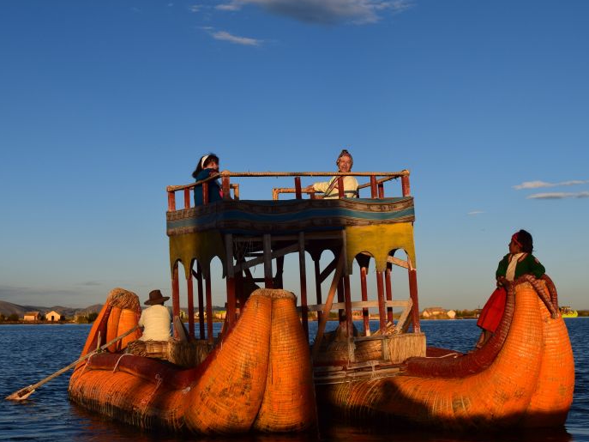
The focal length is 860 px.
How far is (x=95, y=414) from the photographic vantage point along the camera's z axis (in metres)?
22.1

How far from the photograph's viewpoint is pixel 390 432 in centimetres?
1731

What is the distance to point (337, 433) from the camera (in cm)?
1733

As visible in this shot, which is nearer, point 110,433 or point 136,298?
point 110,433

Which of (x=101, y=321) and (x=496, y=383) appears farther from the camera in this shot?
(x=101, y=321)

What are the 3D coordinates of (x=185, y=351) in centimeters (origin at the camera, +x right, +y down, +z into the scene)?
(-261, 312, 2070)

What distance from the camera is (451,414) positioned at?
654 inches

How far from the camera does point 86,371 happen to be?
24.3 m

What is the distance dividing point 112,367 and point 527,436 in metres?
10.9

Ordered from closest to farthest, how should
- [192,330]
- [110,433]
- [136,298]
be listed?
[110,433], [192,330], [136,298]

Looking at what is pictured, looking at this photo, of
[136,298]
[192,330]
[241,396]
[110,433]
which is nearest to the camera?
[241,396]

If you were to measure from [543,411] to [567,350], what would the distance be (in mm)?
1249

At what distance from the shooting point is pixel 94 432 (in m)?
19.2

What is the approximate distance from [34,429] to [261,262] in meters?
6.80

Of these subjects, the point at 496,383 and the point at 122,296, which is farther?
the point at 122,296

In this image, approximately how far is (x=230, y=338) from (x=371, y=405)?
405 centimetres

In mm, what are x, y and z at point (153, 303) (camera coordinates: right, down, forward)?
(-3652, 2125, 22291)

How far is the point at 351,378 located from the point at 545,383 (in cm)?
445

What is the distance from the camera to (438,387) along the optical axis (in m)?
17.2

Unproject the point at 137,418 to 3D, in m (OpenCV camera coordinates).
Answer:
(-3.36, 4.22, 18.52)

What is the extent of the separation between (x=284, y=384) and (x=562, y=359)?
5200mm

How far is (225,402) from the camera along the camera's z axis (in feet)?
52.0

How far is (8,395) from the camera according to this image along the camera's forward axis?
29.3 metres
